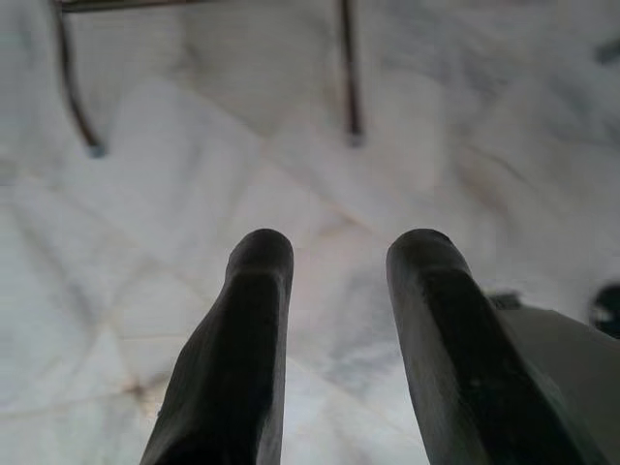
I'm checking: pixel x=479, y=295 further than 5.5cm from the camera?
Yes
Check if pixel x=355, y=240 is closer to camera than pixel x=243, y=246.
No
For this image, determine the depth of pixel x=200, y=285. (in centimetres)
Approximately 65.2cm
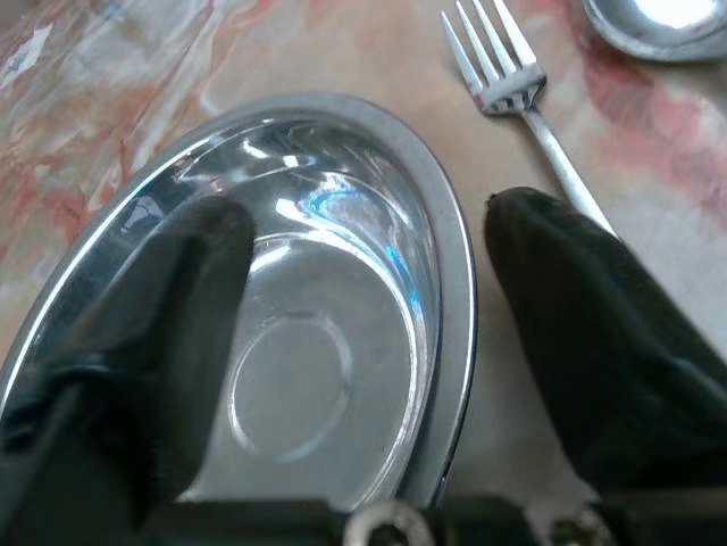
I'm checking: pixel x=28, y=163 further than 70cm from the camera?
No
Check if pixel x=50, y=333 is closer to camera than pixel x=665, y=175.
No
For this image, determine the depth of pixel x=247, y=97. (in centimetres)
Approximately 23.8cm
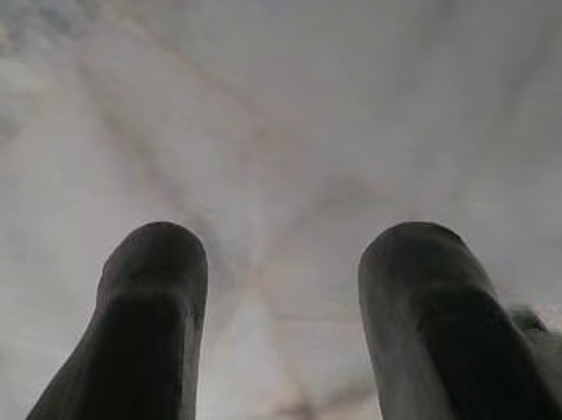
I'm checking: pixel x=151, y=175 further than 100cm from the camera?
No
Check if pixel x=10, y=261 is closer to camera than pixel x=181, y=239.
No
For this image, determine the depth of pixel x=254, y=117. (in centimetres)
Approximately 63.3cm
